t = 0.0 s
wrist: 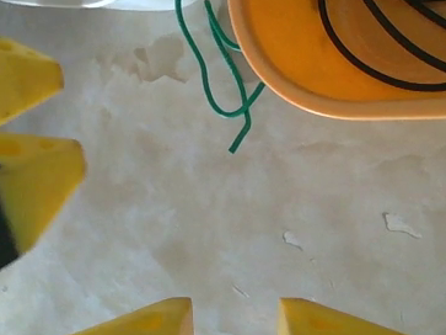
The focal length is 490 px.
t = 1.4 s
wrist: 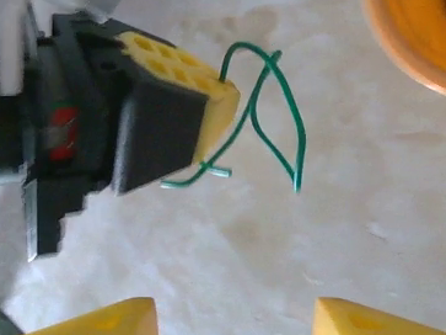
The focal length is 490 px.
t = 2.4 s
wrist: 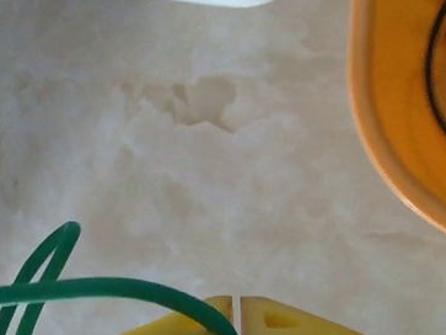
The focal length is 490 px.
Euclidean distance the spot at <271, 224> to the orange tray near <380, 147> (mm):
98
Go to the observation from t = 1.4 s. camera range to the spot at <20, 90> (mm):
164
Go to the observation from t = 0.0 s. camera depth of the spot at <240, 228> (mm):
254
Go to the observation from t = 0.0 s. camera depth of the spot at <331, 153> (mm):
222
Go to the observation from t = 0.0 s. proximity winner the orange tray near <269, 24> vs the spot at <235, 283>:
orange tray near <269, 24>
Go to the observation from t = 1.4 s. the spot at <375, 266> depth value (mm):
225
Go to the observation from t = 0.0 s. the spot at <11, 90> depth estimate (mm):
230
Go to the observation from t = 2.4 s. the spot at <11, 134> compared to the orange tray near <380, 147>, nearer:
orange tray near <380, 147>
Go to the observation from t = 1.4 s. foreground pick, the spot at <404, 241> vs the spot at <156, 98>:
spot at <156, 98>
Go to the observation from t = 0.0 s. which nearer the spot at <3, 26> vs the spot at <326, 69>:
spot at <326, 69>
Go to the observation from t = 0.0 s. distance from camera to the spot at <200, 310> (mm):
272
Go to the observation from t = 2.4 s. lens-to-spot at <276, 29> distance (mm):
223
